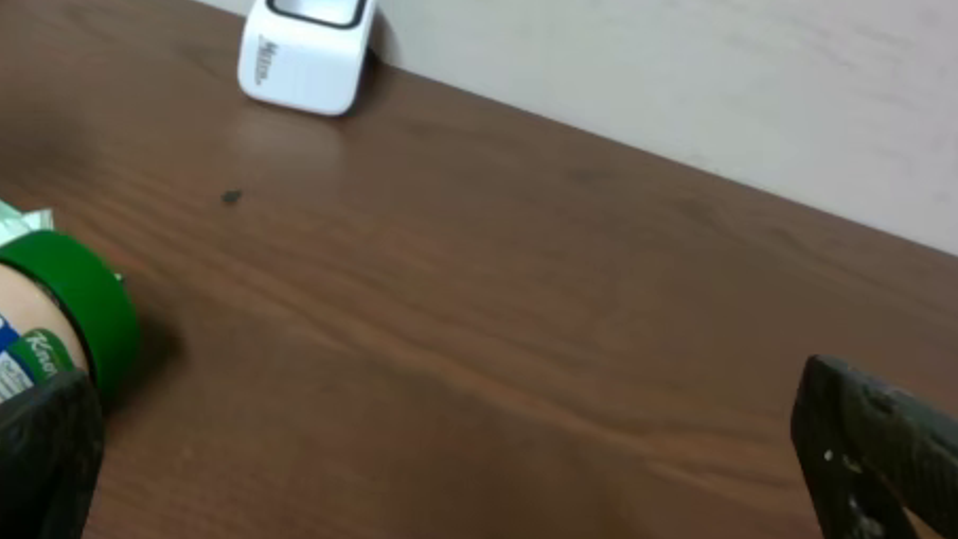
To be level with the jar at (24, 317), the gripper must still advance 0.109 m.
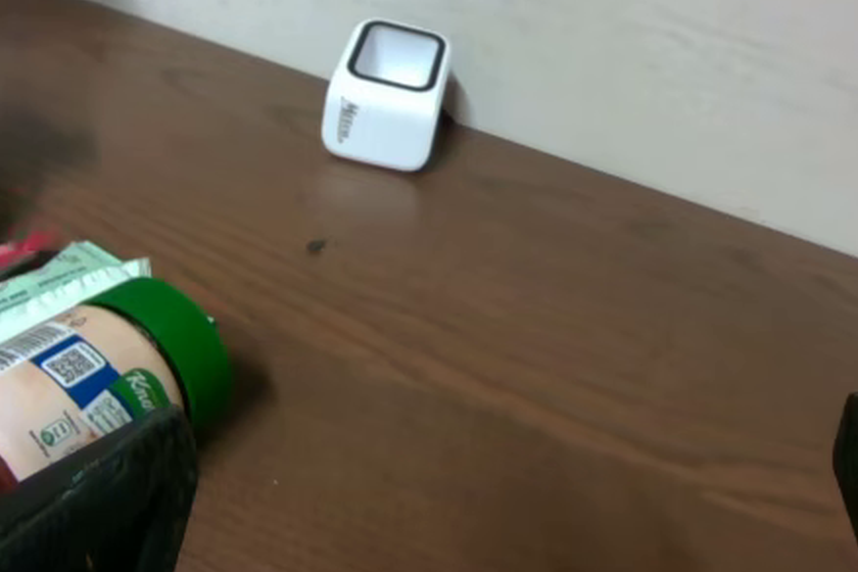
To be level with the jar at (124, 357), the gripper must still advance 0.109 m.
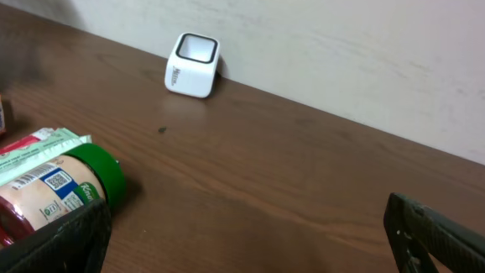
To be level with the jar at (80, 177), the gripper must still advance 0.109 m.
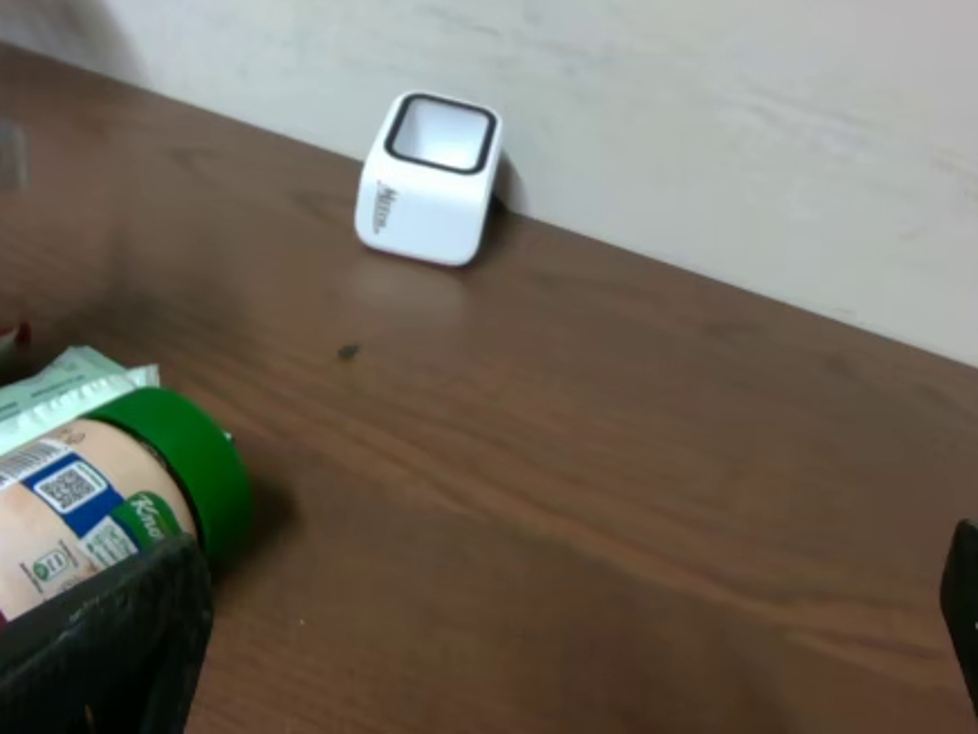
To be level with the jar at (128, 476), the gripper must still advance 0.109 m.
